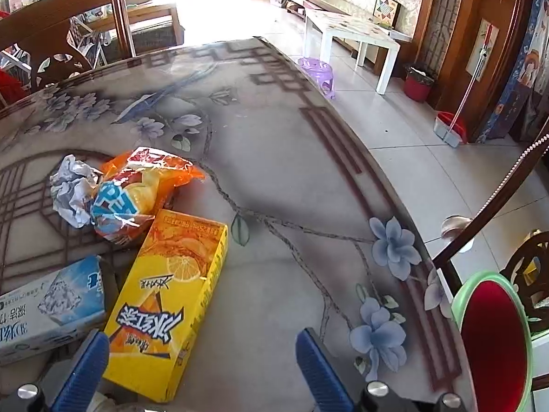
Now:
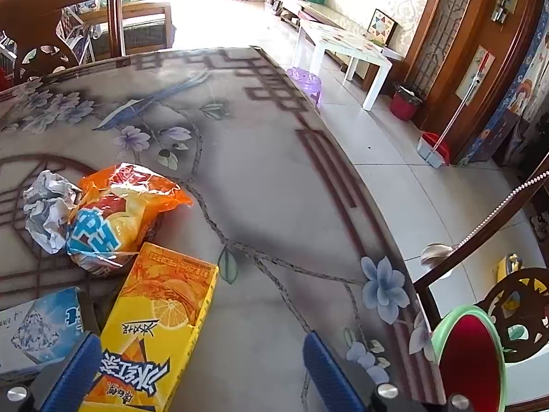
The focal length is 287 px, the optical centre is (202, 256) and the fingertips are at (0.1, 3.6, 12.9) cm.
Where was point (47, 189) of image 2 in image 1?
[71, 172]
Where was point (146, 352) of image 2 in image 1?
[161, 303]
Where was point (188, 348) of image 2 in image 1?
[201, 299]
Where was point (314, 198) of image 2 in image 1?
[321, 167]
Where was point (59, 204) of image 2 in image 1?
[83, 183]
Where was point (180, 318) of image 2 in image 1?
[192, 272]
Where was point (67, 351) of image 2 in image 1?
[87, 312]
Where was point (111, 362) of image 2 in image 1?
[129, 315]
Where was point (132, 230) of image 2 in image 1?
[149, 199]
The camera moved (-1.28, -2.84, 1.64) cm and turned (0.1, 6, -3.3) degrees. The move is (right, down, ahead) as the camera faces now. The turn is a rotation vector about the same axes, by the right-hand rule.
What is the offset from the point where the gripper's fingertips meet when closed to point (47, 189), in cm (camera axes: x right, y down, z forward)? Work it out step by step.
Same point in image 1: (71, 172)
Lens distortion: too large to triangulate
Depth ~ 19.2 cm
Right of the camera ~ -11.9 cm
Down from the camera ~ -5.1 cm
From the fingertips = (right, down, depth) - fingertips = (-11.9, -5.1, 19.2) - (0.1, 3.6, 12.9) = (-12.0, -8.7, 6.3) cm
Between the fingers? no
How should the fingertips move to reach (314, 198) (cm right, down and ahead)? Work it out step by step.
Same point in image 1: (321, 167)
Lens distortion: too large to triangulate
Depth ~ 26.4 cm
Right of the camera ~ 11.1 cm
Down from the camera ~ -5.7 cm
From the fingertips = (right, down, depth) - fingertips = (11.1, -5.7, 26.4) - (0.1, 3.6, 12.9) = (11.0, -9.3, 13.5) cm
Between the fingers? no
